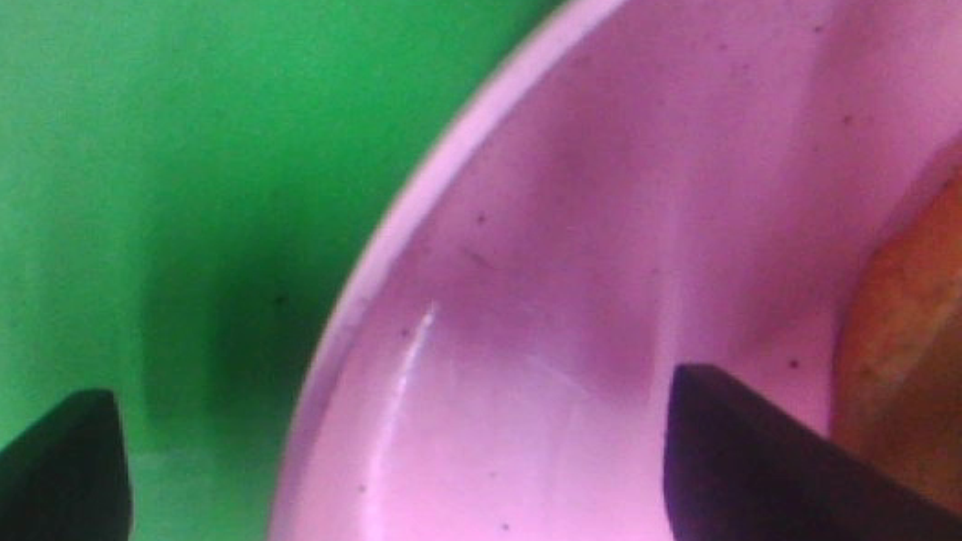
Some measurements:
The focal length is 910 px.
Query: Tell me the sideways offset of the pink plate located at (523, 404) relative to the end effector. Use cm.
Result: 2.0 cm right
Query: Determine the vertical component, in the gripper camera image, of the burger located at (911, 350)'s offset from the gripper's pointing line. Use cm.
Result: 1.1 cm up
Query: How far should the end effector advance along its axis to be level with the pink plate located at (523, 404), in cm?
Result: 0.7 cm
